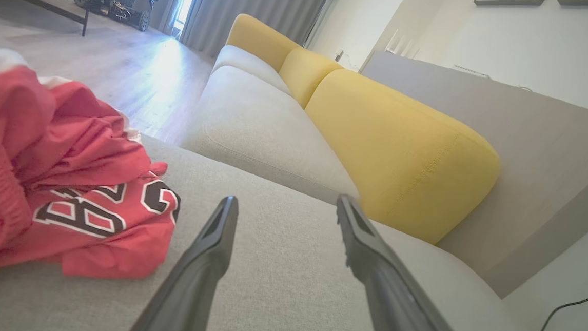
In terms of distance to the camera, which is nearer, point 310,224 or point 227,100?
point 310,224

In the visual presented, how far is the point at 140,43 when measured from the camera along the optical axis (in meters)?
2.26

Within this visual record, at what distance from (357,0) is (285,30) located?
125.2 centimetres

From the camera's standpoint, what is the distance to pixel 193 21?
3.22 m

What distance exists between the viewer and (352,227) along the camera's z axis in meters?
0.09

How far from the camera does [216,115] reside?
0.73 metres

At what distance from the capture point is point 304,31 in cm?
354.0

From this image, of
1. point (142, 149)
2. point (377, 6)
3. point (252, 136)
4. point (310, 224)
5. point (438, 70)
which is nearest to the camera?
point (142, 149)

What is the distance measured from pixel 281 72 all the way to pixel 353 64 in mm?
864

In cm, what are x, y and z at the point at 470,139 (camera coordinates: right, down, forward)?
(50.2, -7.3, 72.6)

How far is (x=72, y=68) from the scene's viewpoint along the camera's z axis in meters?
1.24

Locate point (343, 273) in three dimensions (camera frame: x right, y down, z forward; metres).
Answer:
(0.070, 0.154, 0.349)

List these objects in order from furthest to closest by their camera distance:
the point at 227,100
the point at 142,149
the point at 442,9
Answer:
the point at 442,9 → the point at 227,100 → the point at 142,149

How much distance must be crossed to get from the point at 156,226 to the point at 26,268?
97 mm

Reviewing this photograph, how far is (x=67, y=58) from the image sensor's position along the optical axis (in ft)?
4.26

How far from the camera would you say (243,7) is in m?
3.27

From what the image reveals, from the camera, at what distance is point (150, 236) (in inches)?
7.92

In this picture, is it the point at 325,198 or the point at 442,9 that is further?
the point at 442,9

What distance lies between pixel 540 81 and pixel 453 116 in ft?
1.32

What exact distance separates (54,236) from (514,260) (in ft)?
3.38

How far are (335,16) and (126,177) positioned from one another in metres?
3.21

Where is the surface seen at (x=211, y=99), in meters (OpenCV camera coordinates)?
(-0.284, -0.226, 0.869)

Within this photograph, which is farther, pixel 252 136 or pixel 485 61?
pixel 485 61
